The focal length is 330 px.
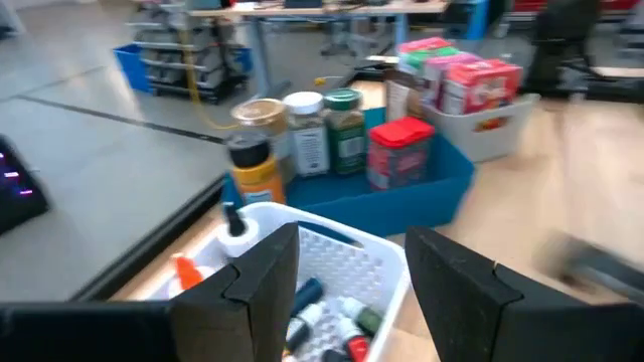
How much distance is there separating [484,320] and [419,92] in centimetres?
35.6

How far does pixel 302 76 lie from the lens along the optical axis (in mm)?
3284

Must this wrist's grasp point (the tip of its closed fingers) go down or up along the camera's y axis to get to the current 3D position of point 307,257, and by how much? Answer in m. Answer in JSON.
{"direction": "down", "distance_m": 0.045}

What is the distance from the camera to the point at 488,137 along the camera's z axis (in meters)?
0.416

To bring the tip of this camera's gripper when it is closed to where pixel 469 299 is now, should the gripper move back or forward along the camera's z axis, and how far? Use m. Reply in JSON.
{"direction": "back", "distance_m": 0.041}

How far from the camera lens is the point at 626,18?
10.288 ft

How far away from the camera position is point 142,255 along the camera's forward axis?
342 mm

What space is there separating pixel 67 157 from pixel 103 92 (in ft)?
4.800

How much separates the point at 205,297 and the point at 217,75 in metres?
3.178

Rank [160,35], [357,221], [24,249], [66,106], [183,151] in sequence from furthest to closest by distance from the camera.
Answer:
1. [66,106]
2. [160,35]
3. [183,151]
4. [24,249]
5. [357,221]

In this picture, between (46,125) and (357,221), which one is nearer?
(357,221)

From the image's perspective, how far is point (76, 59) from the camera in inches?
162.72

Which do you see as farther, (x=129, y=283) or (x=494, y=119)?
(x=494, y=119)

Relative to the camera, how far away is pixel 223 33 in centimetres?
287.5

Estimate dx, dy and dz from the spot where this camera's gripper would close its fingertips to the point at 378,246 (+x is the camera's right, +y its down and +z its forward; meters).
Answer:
(0.029, 0.026, 0.125)

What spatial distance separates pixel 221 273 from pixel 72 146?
3.102 m

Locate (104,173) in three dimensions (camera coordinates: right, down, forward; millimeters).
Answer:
(-1462, -71, 2141)

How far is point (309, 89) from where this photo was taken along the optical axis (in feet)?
9.835

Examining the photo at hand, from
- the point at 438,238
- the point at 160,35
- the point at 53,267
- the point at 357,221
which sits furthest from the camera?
the point at 160,35

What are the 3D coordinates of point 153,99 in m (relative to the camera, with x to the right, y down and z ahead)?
(-1.688, -0.840, 3.190)

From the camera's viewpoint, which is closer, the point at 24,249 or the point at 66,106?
the point at 24,249

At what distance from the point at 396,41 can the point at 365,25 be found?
1.721 metres

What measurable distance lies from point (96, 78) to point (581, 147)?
477.3 centimetres

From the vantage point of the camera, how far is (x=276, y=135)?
14.70 inches

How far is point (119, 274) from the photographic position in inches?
12.72

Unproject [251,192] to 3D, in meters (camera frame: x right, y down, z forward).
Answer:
(-0.076, 0.009, 0.335)

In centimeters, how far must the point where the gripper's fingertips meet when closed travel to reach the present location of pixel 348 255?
15.1
